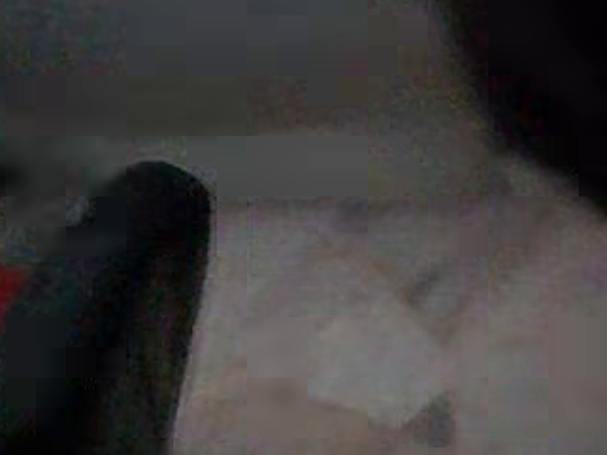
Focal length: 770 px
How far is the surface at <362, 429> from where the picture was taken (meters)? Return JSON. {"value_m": 0.785}
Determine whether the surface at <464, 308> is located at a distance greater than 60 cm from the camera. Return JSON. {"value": true}
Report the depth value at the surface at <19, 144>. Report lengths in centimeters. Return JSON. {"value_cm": 81.7}
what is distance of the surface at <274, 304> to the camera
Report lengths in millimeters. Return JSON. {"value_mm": 899}
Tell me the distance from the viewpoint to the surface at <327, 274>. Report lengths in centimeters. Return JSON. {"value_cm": 88.7}
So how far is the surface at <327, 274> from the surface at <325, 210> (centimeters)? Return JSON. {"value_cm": 8.3}
